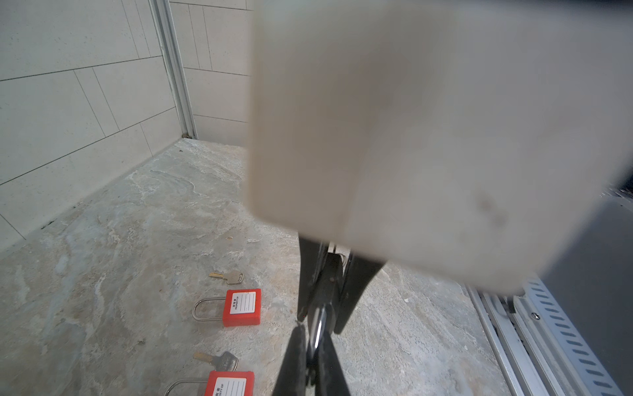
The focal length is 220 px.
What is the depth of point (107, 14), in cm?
45.0
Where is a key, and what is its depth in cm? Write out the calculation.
Position in the image: (225, 362)
Edge pixels: (202, 361), (238, 361)
Size in pixels = 238 - 202 = 36 px
Real size ≈ 4.1 cm
Distance = focal length * real size / size in pixels = 220 * 4.1 / 36 = 25.1 cm
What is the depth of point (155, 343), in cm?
26.4
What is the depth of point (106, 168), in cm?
50.0
